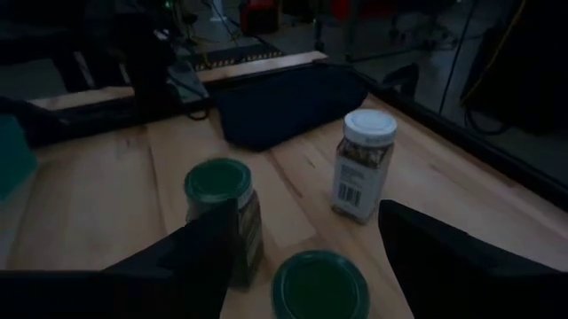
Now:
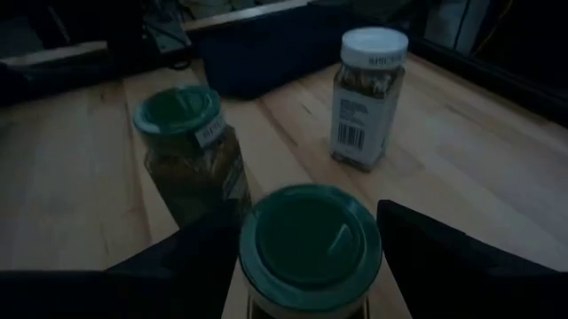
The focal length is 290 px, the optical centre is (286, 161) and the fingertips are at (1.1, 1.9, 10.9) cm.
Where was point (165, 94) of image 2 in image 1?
[207, 167]
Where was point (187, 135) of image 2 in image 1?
[227, 203]
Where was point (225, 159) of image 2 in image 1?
[250, 217]
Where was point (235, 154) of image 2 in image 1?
[256, 212]
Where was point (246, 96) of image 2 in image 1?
[258, 148]
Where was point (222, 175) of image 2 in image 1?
[247, 231]
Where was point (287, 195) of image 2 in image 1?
[305, 258]
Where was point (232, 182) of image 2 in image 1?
[253, 235]
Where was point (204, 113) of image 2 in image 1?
[239, 185]
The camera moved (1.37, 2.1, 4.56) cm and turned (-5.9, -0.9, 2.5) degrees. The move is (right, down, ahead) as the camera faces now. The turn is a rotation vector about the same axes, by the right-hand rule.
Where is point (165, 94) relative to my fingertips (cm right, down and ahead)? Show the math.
In image 1: (207, 167)
Lens distortion: small
With the camera's turn undone = (207, 167) rotated by (5.9, 0.9, -2.5) degrees = (211, 140)
Shift in x = 211 - 165 = 46 px
Pixels from centre = 211 - 286 = -75 px
Depth = (focal length * move right - pixels from centre * move ahead) / shift = (290 * 1.37 - (-75) * 4.56) / 46 = (397.3 - (-342)) / 46 = 739.3 / 46 = 16.1 cm
Right of the camera = (x - centre x) * depth / focal length = (165 - 286) * 16.1 / 290 = -6.7 cm
Down from the camera = (y - centre y) * depth / focal length = (94 - 161) * 16.1 / 290 = -3.7 cm
Offset = (right, down, depth) - fingertips = (-6.7, -3.7, 16.1) - (1.1, 1.9, 10.9) = (-7.8, -5.6, 5.2) cm
Is that point where the fingertips would close? no
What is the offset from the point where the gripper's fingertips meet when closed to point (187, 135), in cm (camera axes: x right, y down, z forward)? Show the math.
In image 1: (227, 203)
Lens distortion: small
With the camera's turn undone = (227, 203) rotated by (5.9, 0.9, -2.5) degrees = (234, 175)
Shift in x = 234 - 187 = 47 px
Pixels from centre = 234 - 286 = -52 px
Depth = (focal length * move right - pixels from centre * move ahead) / shift = (290 * 1.37 - (-52) * 4.56) / 47 = (397.3 - (-237.12)) / 47 = 634.42 / 47 = 13.5 cm
Right of the camera = (x - centre x) * depth / focal length = (187 - 286) * 13.5 / 290 = -4.6 cm
Down from the camera = (y - centre y) * depth / focal length = (135 - 161) * 13.5 / 290 = -1.2 cm
Offset = (right, down, depth) - fingertips = (-4.6, -1.2, 13.5) - (1.1, 1.9, 10.9) = (-5.7, -3.1, 2.6) cm
Is that point where the fingertips would close? no
